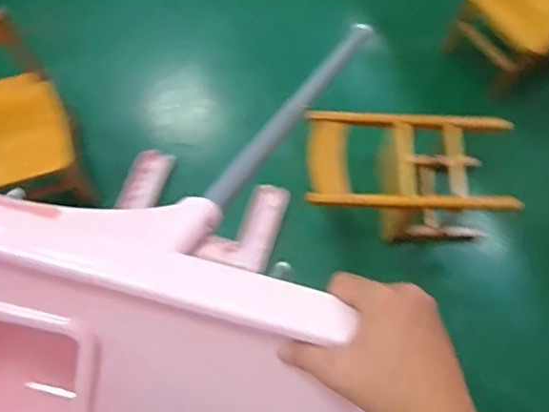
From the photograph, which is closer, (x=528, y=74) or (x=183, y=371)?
(x=183, y=371)

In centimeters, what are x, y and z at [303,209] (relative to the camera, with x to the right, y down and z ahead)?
(8.6, 1.0, 170.4)

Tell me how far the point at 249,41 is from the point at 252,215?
27.16 inches

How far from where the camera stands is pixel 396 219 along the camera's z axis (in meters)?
1.68

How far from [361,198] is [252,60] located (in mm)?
864

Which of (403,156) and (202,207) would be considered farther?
(403,156)

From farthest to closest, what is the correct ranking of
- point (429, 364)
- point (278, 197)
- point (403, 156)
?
point (278, 197)
point (403, 156)
point (429, 364)

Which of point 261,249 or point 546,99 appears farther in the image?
point 546,99

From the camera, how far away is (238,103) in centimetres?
201.8

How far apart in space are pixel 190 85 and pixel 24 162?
64.6 cm

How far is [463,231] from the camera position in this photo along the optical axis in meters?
1.70

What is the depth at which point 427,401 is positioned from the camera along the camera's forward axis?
14.15 inches

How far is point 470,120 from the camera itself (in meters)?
1.47

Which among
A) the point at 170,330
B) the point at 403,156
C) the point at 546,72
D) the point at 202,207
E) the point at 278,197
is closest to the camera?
the point at 202,207

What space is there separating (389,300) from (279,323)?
0.07 meters

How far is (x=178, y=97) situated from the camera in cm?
199.7

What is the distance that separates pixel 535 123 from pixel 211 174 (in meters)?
1.23

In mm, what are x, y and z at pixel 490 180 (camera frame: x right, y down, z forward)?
(862, -101, 2265)

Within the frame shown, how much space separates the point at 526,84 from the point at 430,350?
6.287ft

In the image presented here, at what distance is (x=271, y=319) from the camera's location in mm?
393

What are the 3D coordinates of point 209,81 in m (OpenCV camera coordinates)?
(-0.221, -0.423, 1.999)

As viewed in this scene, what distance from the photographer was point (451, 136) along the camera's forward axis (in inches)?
58.90

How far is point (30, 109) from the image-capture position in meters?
1.55
